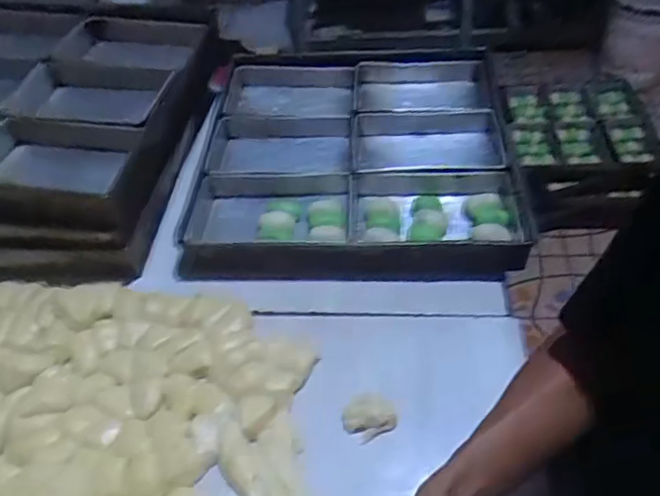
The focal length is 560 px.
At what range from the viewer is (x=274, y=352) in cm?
63.1

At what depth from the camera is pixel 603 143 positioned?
1.895 meters

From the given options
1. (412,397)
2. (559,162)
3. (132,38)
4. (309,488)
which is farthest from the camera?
(559,162)

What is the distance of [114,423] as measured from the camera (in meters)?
0.590

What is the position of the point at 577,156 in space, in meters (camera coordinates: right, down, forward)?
(0.791, -0.293, 1.788)

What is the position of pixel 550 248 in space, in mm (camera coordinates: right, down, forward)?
(742, 2, 1882)

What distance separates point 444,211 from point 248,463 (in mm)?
415

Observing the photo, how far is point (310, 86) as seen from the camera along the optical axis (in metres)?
0.972

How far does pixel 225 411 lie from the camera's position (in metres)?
0.589

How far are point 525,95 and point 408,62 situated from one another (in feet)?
4.047

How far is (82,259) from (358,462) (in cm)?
43.3

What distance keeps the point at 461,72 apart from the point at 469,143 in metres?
0.200

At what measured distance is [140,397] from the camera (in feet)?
2.008

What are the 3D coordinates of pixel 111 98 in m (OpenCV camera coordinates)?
(-0.343, -0.234, 0.878)

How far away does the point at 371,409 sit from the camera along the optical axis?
22.57 inches

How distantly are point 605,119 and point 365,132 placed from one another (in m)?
1.456

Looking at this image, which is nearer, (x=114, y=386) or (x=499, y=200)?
(x=114, y=386)

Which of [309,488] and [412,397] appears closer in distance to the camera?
[309,488]

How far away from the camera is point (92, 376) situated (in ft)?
2.075

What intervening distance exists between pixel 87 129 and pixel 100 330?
0.875 feet

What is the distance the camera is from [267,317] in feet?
2.226

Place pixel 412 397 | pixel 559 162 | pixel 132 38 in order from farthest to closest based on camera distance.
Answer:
pixel 559 162, pixel 132 38, pixel 412 397
